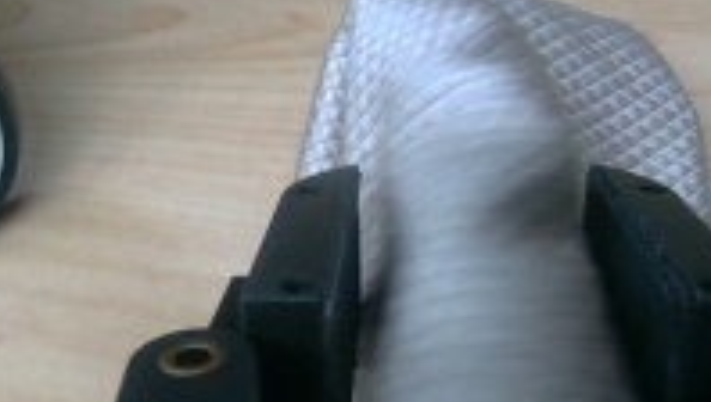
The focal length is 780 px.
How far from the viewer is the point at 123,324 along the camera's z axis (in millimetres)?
157

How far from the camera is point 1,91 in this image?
16.4 cm

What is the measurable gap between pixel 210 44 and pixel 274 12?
0.018 meters

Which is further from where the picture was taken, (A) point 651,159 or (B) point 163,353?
(A) point 651,159

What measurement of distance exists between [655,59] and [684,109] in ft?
0.056

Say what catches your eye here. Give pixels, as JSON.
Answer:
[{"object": "white cloth", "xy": [515, 131]}]

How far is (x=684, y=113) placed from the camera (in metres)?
0.134

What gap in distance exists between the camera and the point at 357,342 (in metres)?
0.093

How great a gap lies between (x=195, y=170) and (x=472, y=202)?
9.8 centimetres

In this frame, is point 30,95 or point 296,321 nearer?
point 296,321

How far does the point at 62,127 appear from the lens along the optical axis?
0.192m

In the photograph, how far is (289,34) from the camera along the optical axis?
0.194 m

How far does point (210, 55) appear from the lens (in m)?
0.196

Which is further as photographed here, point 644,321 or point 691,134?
point 691,134

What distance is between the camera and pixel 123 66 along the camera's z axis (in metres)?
0.200

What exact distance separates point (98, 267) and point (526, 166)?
0.346 feet

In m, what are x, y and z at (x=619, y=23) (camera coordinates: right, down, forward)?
(0.054, -0.037, 0.158)

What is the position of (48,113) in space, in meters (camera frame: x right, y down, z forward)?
(-0.075, -0.022, 0.196)
